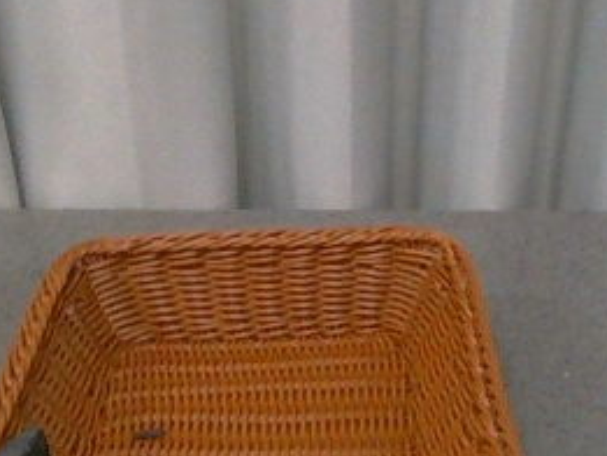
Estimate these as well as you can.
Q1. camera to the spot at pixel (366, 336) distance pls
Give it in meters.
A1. ~0.563 m.

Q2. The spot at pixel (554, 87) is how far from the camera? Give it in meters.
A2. ~0.703 m.

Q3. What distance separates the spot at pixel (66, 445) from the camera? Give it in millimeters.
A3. ~468 mm.

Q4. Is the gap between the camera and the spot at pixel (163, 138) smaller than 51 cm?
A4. No.

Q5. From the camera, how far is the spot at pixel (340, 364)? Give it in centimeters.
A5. ~53.9 cm.

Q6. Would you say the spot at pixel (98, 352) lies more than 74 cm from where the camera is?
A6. No.

